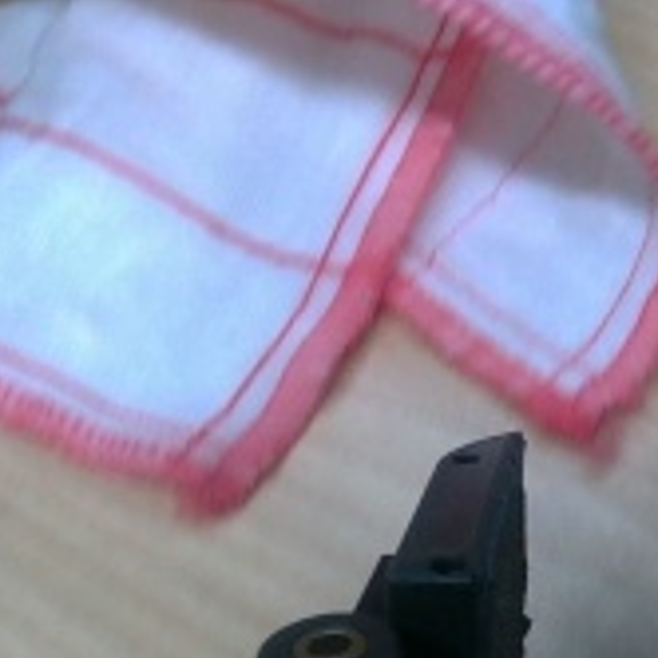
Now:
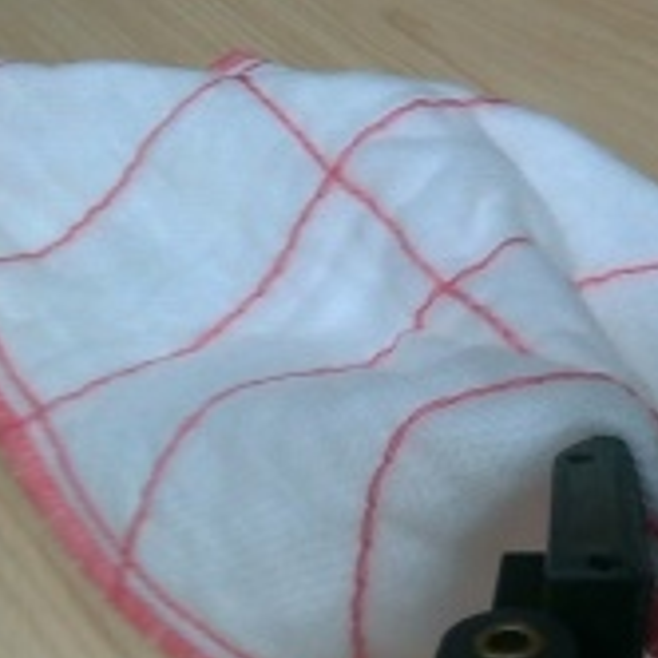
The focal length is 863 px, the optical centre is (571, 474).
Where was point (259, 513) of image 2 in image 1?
moved
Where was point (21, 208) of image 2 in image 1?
out of view
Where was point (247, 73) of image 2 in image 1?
out of view
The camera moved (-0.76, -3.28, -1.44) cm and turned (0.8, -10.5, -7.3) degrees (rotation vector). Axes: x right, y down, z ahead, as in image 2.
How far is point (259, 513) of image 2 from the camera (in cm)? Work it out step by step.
Same point in image 1: it moved, so can't triangulate
Depth by eye ≈ 14.1 cm
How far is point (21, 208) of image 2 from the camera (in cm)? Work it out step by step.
Same point in image 1: out of view, so can't triangulate
Depth by eye ≈ 19.9 cm
